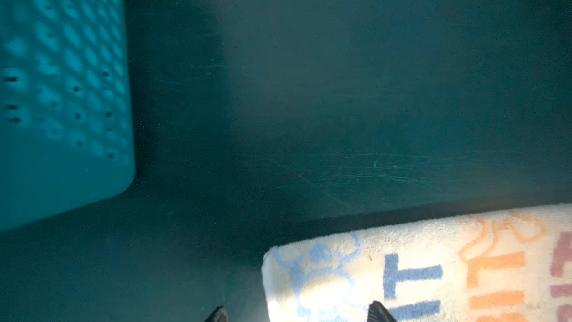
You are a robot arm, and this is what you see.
With col = int(2 * x / width), which index would the teal basket located at (67, 162) get, column 1 or column 0?
Column 0.
In normalised coordinates running from -1 at the right edge to +1 at the left edge, is the cloth located at (486, 284)'s horizontal coordinate negative or positive?
Negative.
